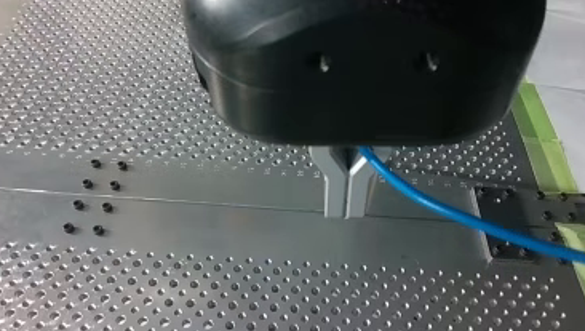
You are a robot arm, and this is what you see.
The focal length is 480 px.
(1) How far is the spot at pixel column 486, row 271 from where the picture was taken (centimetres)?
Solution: 50.6 cm.
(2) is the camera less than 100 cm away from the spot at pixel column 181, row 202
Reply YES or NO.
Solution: YES.
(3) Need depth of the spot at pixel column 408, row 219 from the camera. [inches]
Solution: 21.5 in.
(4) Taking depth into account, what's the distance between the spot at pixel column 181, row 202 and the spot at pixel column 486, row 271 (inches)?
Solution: 13.4 in.
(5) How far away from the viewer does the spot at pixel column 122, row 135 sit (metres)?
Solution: 0.610 m.
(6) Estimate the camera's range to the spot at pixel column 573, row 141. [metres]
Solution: 0.648 m.
